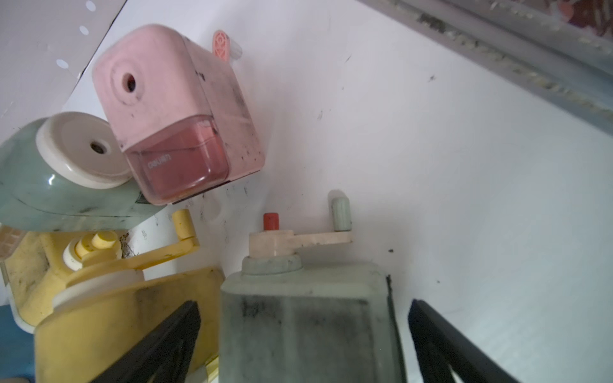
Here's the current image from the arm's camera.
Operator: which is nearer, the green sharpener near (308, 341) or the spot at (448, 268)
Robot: the green sharpener near (308, 341)
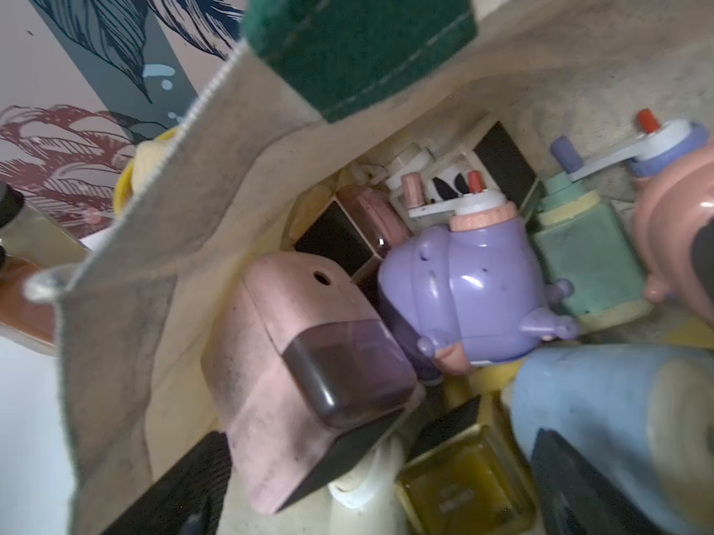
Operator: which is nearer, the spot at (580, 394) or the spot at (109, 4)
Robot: the spot at (580, 394)
